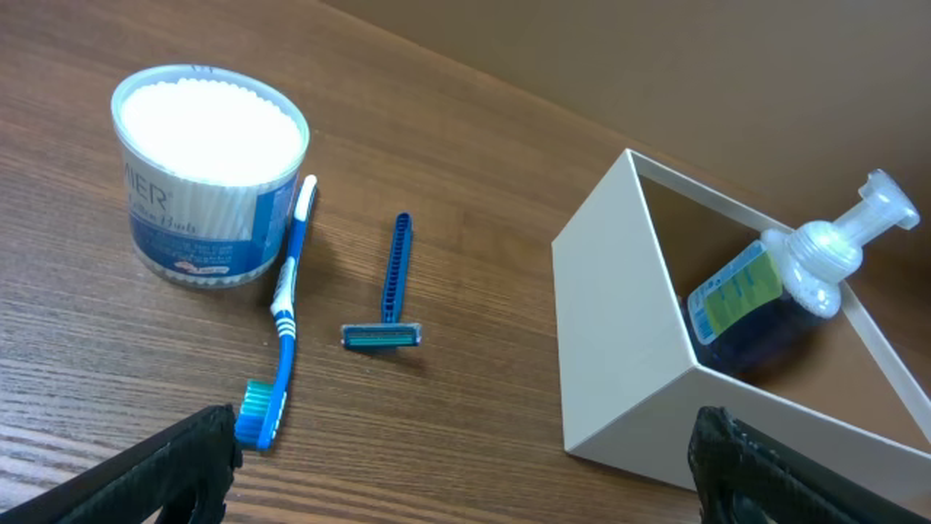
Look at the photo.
Question: How far is it from the fingertips to the blue toothbrush at (264, 402), in m?
Answer: approx. 0.156 m

Question: If we only count the gripper's forward direction, how far is the container at (205, 224) from the fingertips, in m?
Answer: approx. 0.128 m

Question: side-to-side offset of the container at (205, 224) from fingertips
In m, please.
Answer: 0.118 m left

Question: Forward gap along the gripper's pointing direction between gripper tips and the blue razor at (367, 336), in m?
Answer: approx. 0.142 m

